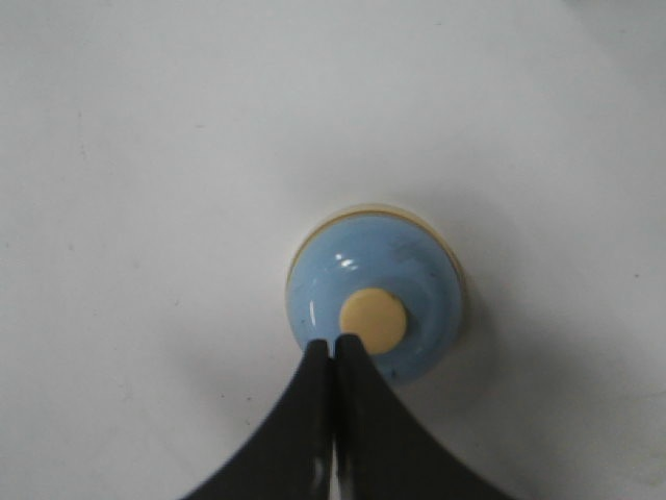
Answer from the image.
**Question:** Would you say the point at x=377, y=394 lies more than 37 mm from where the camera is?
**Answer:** Yes.

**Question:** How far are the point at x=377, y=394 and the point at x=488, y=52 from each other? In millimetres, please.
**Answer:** ~146 mm.

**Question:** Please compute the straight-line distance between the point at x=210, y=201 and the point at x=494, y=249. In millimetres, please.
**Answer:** ~109 mm.

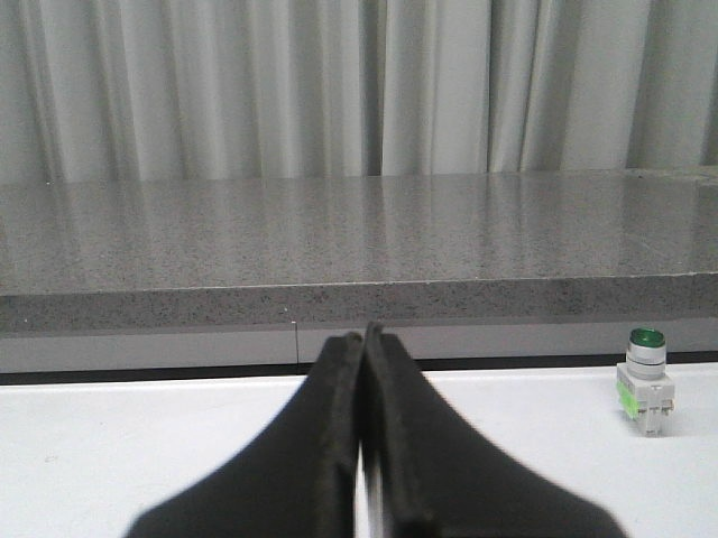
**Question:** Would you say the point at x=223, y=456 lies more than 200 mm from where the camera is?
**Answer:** Yes.

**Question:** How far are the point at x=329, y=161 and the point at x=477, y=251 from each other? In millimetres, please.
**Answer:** ~626 mm.

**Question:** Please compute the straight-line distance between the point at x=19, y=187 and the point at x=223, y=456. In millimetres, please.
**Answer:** ~946 mm.

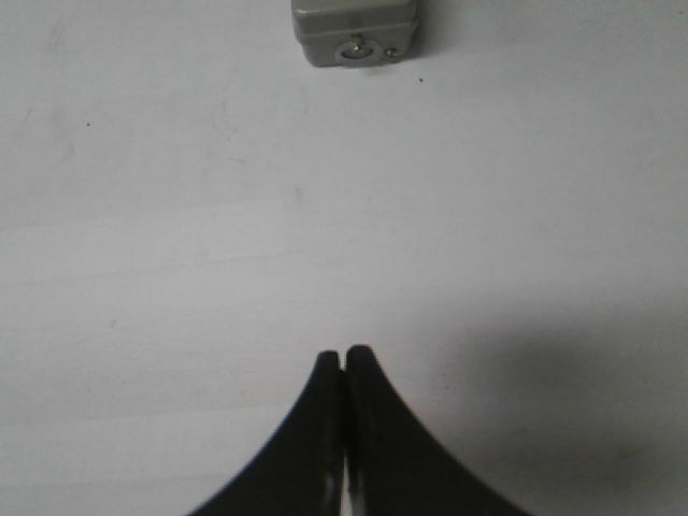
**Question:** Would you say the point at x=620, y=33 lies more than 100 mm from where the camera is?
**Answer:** Yes.

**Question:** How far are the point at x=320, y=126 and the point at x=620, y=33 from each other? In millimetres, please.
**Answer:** ~168 mm.

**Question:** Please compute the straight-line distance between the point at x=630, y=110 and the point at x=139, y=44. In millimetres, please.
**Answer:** ~269 mm.

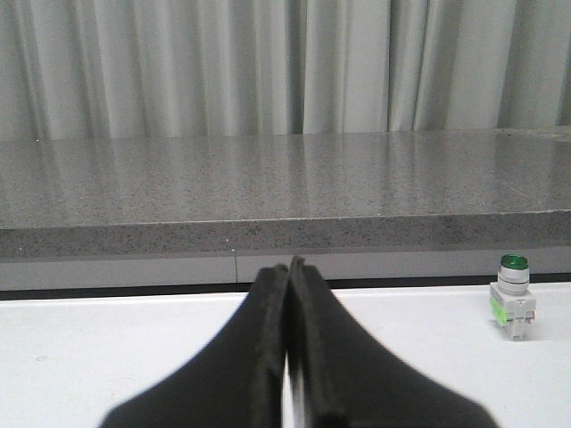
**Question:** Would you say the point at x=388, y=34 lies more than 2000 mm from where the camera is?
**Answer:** No.

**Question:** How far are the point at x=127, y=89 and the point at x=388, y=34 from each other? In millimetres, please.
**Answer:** ~671 mm.

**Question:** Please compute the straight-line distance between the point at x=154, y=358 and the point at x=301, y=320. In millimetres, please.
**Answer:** ~390 mm.

